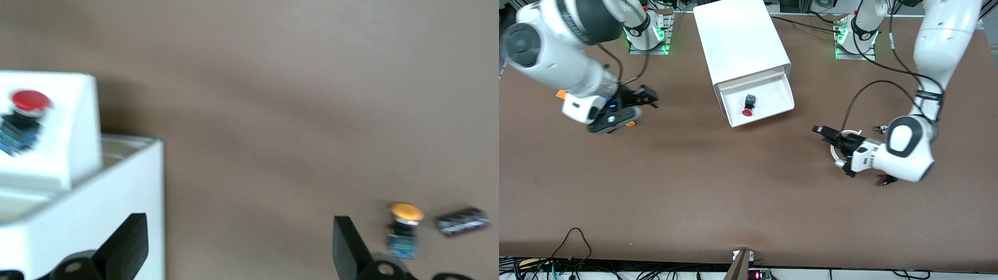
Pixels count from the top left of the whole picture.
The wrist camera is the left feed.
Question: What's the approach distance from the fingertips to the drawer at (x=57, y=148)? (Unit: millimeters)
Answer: 219mm

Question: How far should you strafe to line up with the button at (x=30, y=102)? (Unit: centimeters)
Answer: Left by 26.4cm

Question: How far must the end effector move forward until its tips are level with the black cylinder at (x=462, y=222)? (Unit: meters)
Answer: 0.288m

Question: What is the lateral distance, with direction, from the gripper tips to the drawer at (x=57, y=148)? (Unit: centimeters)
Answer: Left by 23.7cm

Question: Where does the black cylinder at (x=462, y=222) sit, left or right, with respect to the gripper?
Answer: Right

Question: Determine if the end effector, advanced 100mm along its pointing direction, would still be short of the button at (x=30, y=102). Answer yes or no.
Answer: Yes

